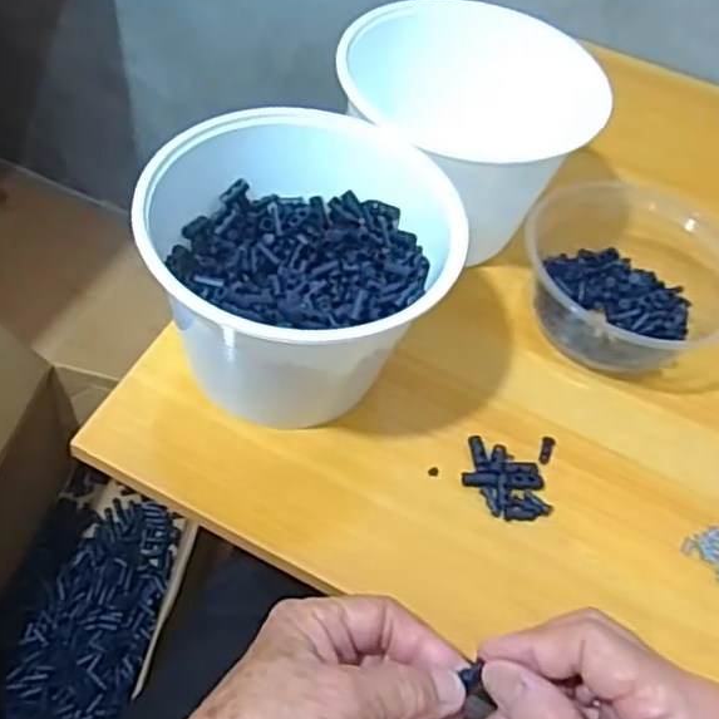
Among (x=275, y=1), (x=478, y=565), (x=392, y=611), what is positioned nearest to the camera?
(x=392, y=611)

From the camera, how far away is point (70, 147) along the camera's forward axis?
3.801 ft

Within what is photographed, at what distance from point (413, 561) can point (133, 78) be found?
0.855 meters

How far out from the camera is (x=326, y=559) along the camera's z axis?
413mm

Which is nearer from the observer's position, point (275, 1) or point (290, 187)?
point (290, 187)

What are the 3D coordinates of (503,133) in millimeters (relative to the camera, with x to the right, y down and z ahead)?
(83, -134, 479)

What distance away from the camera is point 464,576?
1.380 ft

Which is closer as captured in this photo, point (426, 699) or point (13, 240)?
point (426, 699)

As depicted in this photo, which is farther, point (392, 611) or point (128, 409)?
point (128, 409)

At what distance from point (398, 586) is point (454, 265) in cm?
16.7

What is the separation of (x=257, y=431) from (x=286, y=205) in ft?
0.468

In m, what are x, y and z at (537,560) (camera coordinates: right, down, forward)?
(0.092, 0.107, 0.430)

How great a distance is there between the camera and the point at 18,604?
82.0cm

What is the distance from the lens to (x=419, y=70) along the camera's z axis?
0.492 metres

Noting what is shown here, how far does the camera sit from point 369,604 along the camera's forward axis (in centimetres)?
35.8

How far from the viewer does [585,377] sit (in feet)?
1.690

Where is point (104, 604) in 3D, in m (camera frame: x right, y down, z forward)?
(-0.278, 0.265, 0.817)

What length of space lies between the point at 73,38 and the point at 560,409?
34.48 inches

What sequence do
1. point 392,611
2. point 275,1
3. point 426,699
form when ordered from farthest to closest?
point 275,1 → point 392,611 → point 426,699

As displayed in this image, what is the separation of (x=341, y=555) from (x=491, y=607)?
8.0 cm

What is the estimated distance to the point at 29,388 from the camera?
74.4 cm

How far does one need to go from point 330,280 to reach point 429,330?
0.092m

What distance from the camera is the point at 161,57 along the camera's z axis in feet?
3.270
